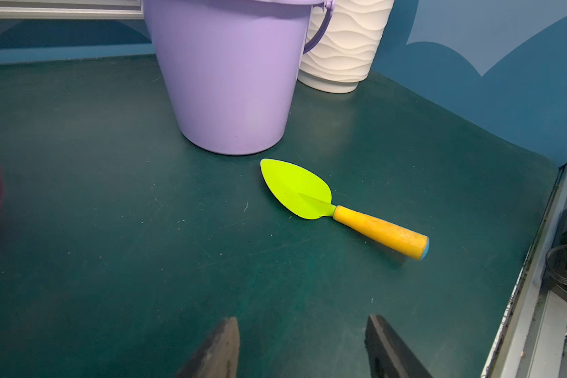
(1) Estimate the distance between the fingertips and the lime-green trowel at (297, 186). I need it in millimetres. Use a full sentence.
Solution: Measured at the fingertips, my distance to the lime-green trowel at (297, 186) is 188mm.
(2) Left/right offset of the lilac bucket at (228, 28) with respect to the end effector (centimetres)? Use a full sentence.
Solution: The side-to-side move that centers the gripper on the lilac bucket at (228, 28) is 6.6cm to the left.
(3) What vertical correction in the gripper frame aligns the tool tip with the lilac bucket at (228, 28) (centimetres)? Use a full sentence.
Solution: The gripper's vertical error to the lilac bucket at (228, 28), expressed in its own frame, is 11.1cm up.
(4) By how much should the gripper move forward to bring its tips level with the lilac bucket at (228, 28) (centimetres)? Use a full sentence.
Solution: Measured along the approach axis, the fingertips are short of the lilac bucket at (228, 28) by 17.5cm.
